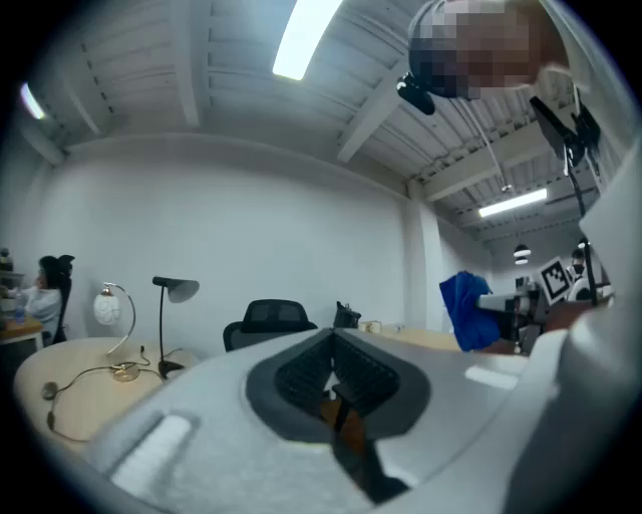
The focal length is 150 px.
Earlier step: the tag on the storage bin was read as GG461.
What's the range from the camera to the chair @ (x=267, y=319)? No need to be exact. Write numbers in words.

sixty-seven centimetres

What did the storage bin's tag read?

The storage bin's tag read GG461.

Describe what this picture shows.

A fisheye view of a white-walled office shows a dark gripper in front, with tables, chairs and people around the room.

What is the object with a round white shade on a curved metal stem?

It is a table lamp.

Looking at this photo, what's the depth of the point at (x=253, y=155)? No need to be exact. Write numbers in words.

one hundred twenty-five centimetres

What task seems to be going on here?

A gripper is being held over a pale surface, but the exact task isn't clear.

